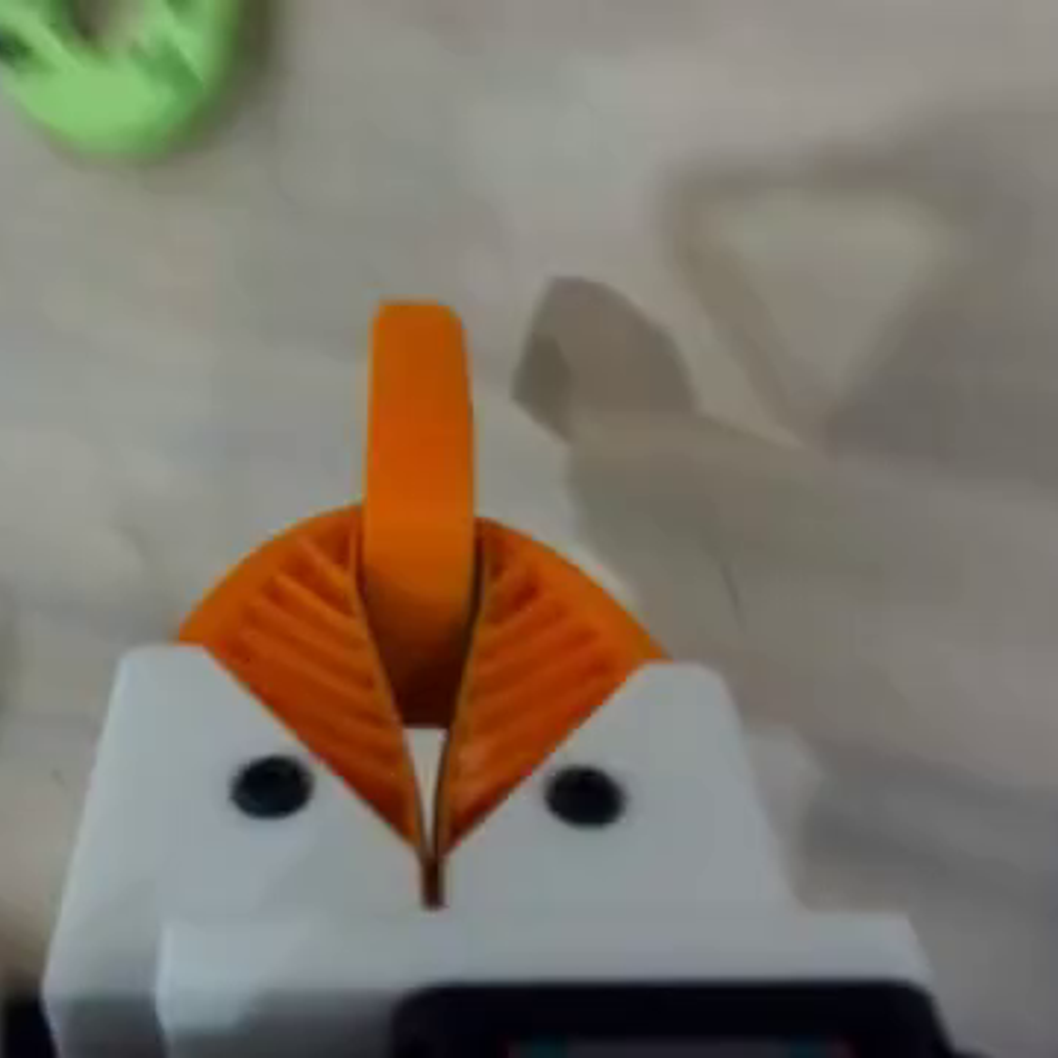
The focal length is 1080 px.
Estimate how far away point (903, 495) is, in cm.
30.1
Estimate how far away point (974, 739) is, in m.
0.305
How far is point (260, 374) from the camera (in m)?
0.356
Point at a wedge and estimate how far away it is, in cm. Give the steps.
Pixel: (415, 468)
Edge pixels: (362, 502), (471, 502)
Size in pixels = 471 - 362 = 109 px
True size ~ 1.8 cm
Depth = focal length * true size / size in pixels = 1080 * 1.8 / 109 = 17.8 cm
